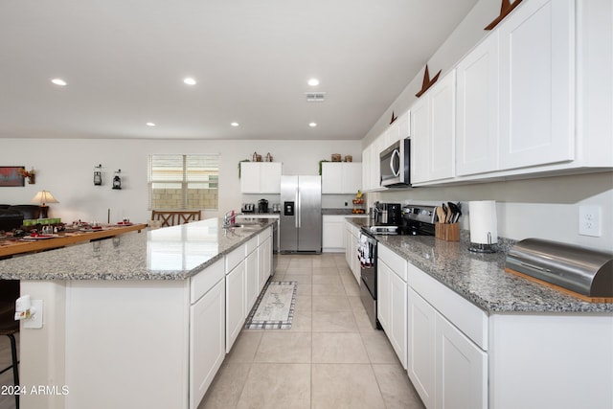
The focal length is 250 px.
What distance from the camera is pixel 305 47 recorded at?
8.05ft

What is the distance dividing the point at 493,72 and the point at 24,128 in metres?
8.00

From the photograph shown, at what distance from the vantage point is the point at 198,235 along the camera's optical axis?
2.26 metres

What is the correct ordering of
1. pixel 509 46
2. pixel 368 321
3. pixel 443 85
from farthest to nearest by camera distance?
1. pixel 368 321
2. pixel 443 85
3. pixel 509 46

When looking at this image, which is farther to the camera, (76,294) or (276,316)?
(276,316)

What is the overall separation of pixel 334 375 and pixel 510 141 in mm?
1726

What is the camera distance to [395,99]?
12.2 feet

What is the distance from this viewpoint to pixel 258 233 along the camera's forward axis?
2648mm

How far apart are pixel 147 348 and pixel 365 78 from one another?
10.7 ft

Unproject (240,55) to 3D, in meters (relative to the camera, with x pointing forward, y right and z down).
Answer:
(2.61, -0.68, -1.55)

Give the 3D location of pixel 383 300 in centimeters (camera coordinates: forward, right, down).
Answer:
(205, 63, 78)

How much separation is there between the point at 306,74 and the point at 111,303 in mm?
2845

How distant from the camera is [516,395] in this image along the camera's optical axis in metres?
0.83

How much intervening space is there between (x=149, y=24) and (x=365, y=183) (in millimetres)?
3444

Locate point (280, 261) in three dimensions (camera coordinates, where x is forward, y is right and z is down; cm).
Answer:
(478, -50, 110)

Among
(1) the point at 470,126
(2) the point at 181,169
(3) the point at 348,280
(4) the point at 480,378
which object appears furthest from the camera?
(2) the point at 181,169

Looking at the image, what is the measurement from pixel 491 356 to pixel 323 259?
166 inches

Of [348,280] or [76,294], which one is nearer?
[76,294]

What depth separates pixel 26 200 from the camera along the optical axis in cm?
602

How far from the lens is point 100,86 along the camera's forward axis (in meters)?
3.35

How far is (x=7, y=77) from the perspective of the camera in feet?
10.1

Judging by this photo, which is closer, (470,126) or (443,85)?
(470,126)

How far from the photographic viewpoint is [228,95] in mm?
3584
